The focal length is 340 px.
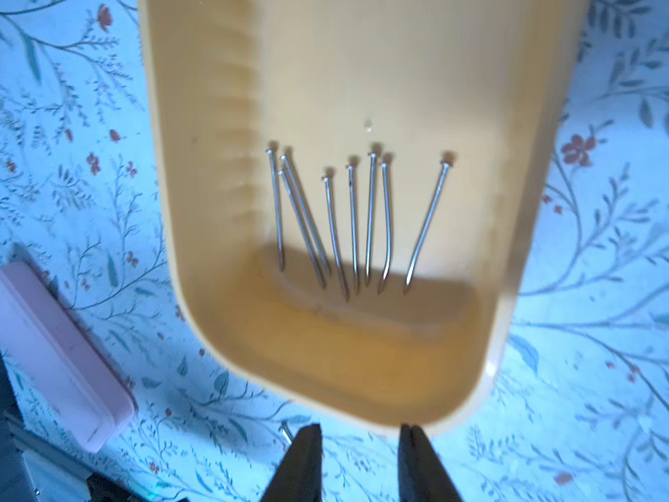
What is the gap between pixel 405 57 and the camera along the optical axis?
0.532ft

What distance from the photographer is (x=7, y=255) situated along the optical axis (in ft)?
1.365

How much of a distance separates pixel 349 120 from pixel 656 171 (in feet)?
0.463

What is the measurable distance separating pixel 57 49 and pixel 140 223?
134 mm

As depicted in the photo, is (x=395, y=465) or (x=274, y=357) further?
(x=395, y=465)

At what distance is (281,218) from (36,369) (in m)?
0.348

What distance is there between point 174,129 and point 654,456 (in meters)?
0.282

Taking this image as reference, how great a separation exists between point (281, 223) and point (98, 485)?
0.469 metres

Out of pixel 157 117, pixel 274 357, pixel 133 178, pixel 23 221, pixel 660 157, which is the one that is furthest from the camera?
pixel 23 221

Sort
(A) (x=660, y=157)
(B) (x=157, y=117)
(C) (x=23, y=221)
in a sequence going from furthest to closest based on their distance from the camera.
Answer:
(C) (x=23, y=221) > (B) (x=157, y=117) > (A) (x=660, y=157)

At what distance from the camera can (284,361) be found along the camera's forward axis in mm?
194

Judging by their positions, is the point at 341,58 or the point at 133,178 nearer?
the point at 341,58

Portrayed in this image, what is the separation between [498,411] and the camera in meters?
0.193

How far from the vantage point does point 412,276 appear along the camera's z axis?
19.3 centimetres

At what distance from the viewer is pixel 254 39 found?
19.4 cm

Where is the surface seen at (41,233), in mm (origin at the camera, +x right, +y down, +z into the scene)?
(-289, -16, 369)

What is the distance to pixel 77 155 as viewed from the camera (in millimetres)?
306

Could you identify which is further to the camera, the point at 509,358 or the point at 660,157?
the point at 509,358

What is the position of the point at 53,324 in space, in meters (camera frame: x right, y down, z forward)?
(-0.279, 0.069, 0.373)

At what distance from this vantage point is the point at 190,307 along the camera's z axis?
19.5 cm

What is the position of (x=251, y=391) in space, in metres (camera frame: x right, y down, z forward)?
(-0.067, 0.108, 0.291)

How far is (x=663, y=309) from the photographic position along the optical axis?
0.465 ft

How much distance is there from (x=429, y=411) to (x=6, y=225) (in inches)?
18.51
